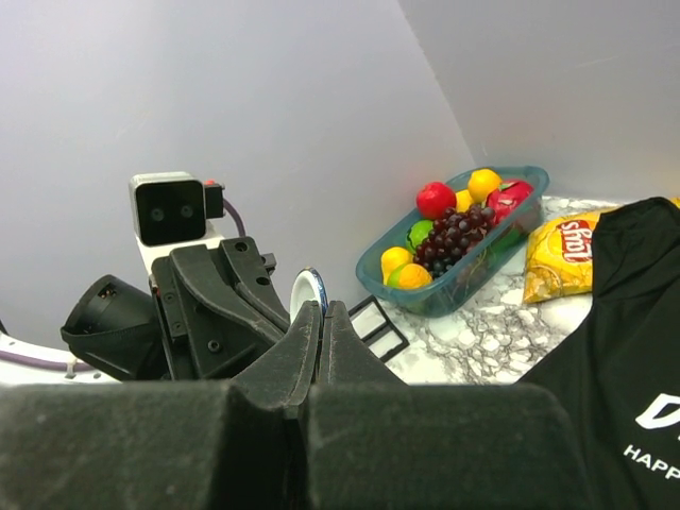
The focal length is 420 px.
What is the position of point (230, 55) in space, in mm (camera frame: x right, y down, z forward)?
(-187, -334, 687)

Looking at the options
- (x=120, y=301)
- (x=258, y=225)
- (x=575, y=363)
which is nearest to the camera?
(x=120, y=301)

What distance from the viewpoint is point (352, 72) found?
2.554ft

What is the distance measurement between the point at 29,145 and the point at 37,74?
99mm

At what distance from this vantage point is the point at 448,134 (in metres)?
0.893

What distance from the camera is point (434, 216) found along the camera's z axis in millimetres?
820

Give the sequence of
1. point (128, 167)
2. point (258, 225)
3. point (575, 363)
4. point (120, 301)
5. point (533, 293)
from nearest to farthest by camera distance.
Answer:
point (120, 301)
point (575, 363)
point (533, 293)
point (128, 167)
point (258, 225)

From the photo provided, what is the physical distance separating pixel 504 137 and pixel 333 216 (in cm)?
37.2

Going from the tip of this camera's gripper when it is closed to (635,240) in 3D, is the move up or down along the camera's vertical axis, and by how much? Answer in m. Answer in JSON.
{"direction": "up", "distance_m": 0.042}

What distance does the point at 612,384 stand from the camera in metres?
0.452

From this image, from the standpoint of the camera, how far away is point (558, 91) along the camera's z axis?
65.8 cm

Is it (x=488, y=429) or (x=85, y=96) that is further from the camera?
(x=85, y=96)

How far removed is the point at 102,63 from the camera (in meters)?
0.615

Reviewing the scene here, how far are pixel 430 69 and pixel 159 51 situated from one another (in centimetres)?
51.1

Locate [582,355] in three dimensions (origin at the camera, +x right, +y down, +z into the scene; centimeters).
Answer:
(28.8, 11.8, 49.6)

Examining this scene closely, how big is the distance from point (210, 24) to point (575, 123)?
61.1 cm

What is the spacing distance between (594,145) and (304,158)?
0.489 metres

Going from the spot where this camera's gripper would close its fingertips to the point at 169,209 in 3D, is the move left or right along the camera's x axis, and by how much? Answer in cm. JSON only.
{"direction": "left", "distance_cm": 10.2}

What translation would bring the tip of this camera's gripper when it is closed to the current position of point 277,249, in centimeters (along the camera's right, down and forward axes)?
(-11.6, -3.5, 63.4)

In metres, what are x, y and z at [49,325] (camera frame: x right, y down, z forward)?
(-0.464, 0.108, 0.651)

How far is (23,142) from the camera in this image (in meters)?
0.594

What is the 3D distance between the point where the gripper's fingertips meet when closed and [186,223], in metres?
0.157

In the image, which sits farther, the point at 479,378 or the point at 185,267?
the point at 479,378

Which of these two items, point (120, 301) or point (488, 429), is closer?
point (488, 429)

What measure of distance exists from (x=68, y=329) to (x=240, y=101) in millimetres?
531

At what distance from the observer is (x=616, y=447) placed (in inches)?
15.86

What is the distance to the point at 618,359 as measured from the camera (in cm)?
46.8
